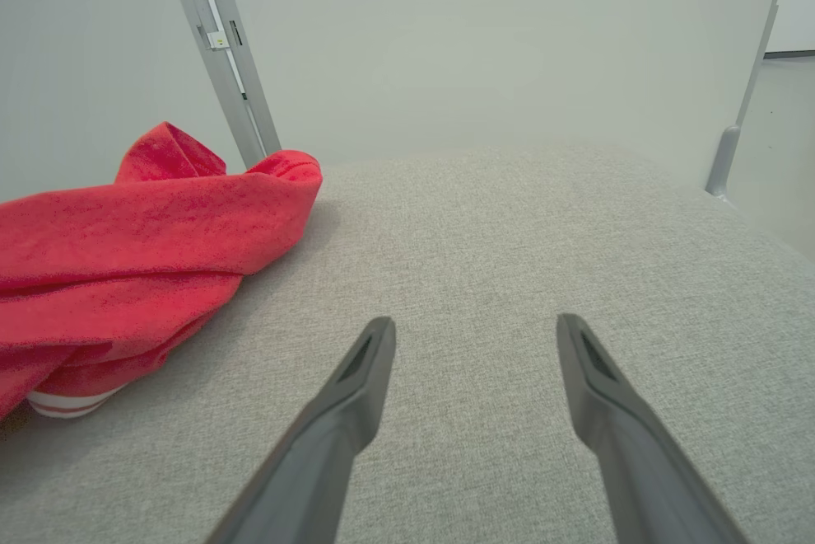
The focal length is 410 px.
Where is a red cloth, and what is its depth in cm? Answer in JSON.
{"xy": [86, 274], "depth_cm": 19.5}
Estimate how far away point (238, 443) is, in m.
0.192
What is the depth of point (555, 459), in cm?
18.7
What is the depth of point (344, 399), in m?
0.080
